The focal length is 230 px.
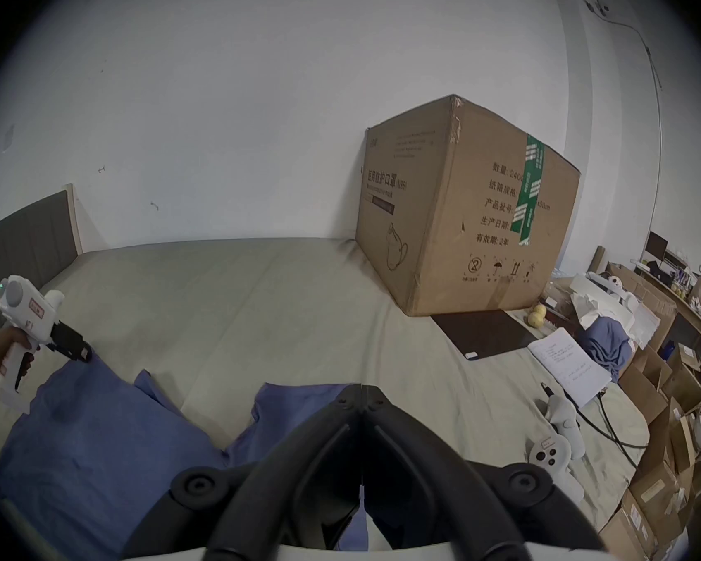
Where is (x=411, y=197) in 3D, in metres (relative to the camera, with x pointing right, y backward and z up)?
(0.143, -0.519, 0.196)

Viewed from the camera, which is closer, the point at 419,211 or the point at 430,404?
the point at 430,404

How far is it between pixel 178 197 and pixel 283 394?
961 millimetres

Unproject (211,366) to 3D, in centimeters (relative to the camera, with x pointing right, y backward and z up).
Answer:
(-23.1, -33.0, -14.0)

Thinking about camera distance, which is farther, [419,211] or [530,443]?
[419,211]

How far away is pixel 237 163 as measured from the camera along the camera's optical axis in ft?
2.663

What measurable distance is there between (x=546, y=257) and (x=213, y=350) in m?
0.888

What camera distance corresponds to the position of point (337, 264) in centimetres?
76.0

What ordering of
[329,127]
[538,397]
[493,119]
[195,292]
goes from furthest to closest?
[329,127] → [195,292] → [493,119] → [538,397]

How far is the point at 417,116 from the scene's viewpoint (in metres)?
0.463

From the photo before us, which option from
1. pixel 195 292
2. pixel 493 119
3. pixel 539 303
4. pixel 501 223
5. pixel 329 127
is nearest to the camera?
pixel 493 119

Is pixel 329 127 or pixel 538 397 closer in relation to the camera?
pixel 538 397

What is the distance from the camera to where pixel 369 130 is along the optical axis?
83.6 centimetres

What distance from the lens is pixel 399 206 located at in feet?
1.949

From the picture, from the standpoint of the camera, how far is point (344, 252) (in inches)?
34.65

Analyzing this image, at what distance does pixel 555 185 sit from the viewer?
1.464 ft

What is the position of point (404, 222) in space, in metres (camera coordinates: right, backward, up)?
(0.133, -0.560, 0.145)

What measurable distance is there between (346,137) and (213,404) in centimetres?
98.6

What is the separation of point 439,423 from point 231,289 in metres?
0.542

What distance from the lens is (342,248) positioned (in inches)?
35.69

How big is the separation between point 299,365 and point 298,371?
0.014 meters

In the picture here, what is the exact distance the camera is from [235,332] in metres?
0.416

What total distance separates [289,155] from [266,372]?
32.74 inches
